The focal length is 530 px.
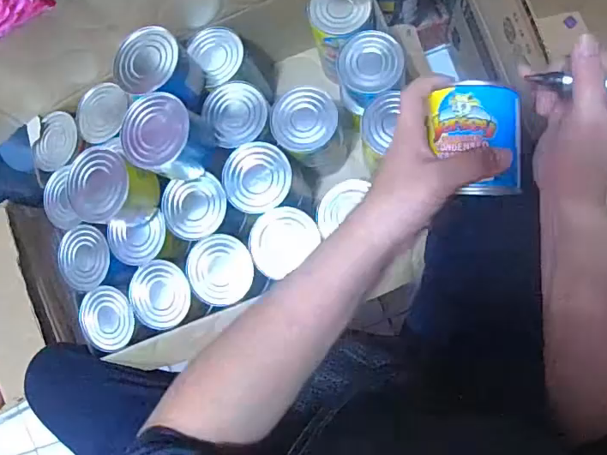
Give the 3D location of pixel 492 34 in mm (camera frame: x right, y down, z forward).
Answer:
(239, -252, 615)

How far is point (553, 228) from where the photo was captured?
33.8cm

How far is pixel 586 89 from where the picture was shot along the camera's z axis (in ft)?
0.95

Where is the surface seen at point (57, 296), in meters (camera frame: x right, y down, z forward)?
(-0.399, 0.111, 0.776)

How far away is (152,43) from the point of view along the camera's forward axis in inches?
18.98

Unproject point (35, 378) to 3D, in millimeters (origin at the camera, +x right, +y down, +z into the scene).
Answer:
(-328, 181, 558)

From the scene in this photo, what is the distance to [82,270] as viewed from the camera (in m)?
0.57

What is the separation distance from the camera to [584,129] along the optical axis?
0.29 meters

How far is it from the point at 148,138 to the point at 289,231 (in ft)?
0.55

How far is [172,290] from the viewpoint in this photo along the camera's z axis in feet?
1.80

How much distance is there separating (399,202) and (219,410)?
0.18m

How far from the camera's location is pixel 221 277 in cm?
54.5

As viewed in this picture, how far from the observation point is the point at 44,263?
2.581ft

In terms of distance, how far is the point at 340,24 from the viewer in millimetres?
551
